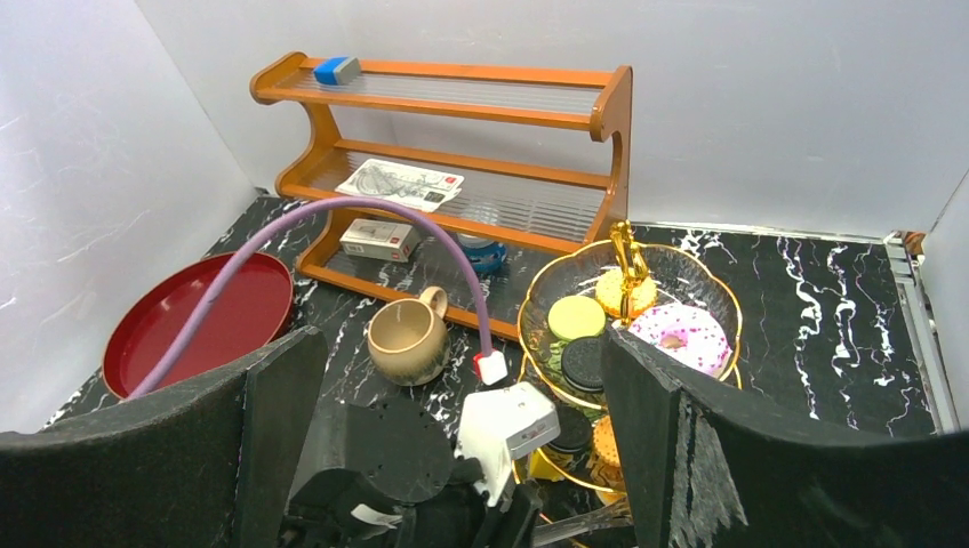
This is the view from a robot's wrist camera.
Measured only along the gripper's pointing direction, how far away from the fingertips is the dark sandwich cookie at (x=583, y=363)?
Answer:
100mm.
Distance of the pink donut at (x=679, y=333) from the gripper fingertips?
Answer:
231mm.
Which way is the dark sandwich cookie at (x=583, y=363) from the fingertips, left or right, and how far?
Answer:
Right: 80mm.
